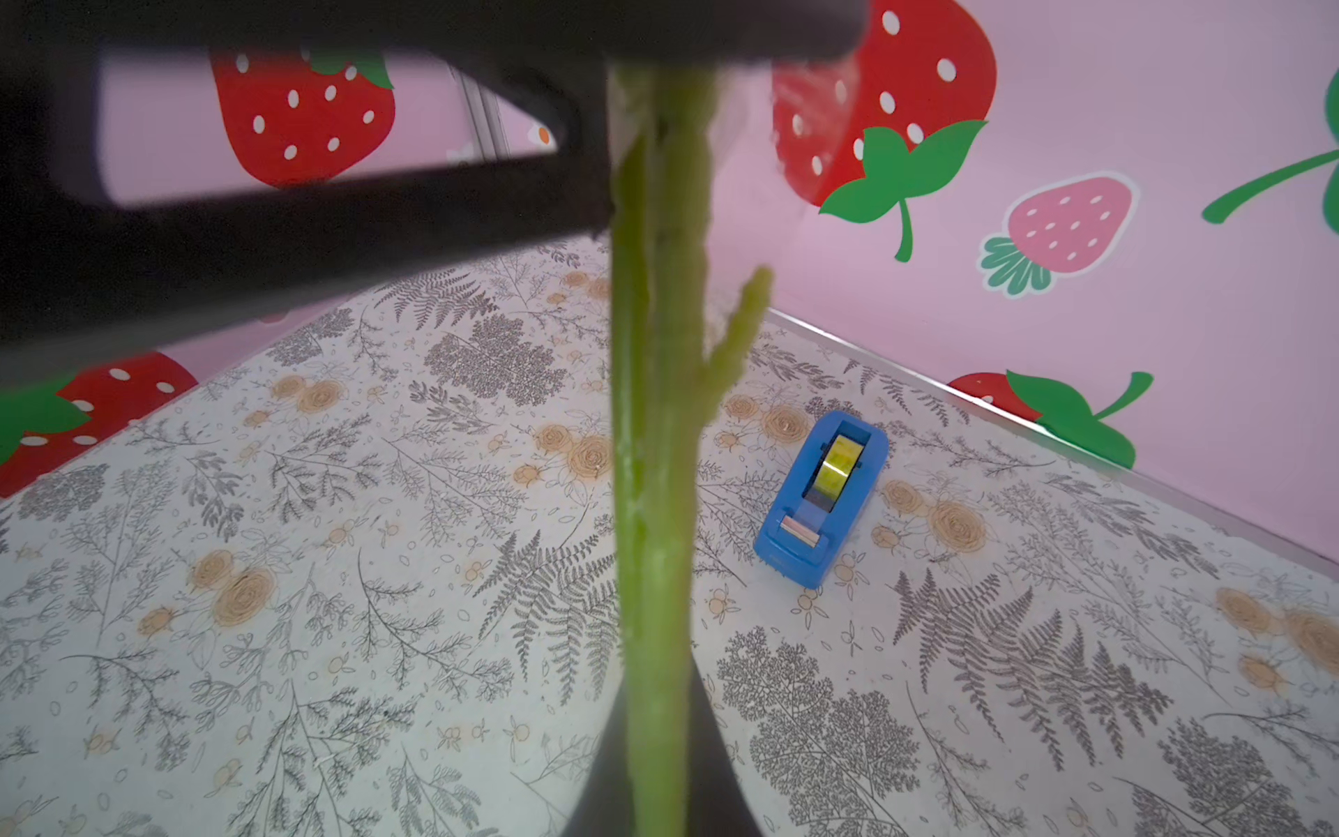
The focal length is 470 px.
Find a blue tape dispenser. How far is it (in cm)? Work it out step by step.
Location: (844, 455)
Edges: (782, 574), (862, 421)
Apparent size = √((862 - 782)² + (574 - 421)²) = 173 px
Real size ≈ 12.4 cm
Depth = focal length × real size / apparent size = 470 × 12.4 / 173 = 33.7 cm
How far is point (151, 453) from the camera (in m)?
0.422
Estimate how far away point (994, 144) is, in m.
0.339
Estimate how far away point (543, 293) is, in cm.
54.9
